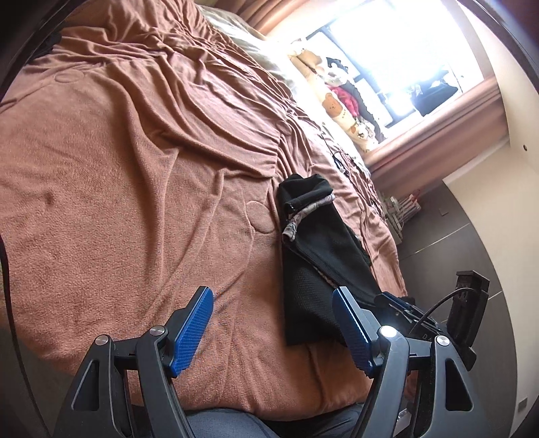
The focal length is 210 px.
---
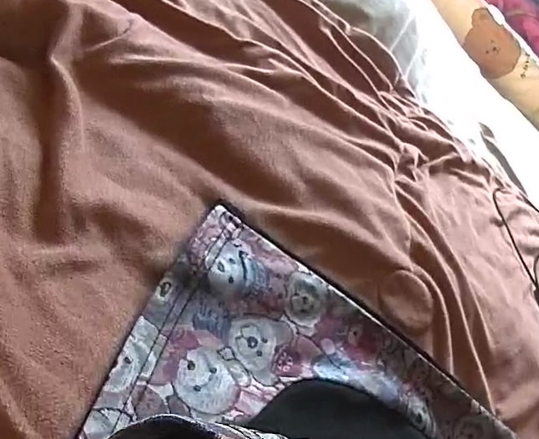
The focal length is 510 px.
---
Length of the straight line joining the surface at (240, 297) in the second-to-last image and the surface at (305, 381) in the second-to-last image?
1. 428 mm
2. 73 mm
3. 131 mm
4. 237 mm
3
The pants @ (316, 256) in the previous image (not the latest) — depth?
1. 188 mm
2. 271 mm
2
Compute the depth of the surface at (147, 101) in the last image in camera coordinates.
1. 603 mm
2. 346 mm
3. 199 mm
2
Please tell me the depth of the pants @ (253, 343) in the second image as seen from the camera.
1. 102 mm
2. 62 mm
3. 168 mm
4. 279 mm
4
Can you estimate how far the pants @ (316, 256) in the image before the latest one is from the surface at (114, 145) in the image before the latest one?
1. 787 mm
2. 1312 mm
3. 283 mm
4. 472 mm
3
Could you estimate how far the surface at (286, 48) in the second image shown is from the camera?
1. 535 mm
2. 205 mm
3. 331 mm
1
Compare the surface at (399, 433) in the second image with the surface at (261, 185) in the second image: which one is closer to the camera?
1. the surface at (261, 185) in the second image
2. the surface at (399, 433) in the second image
2
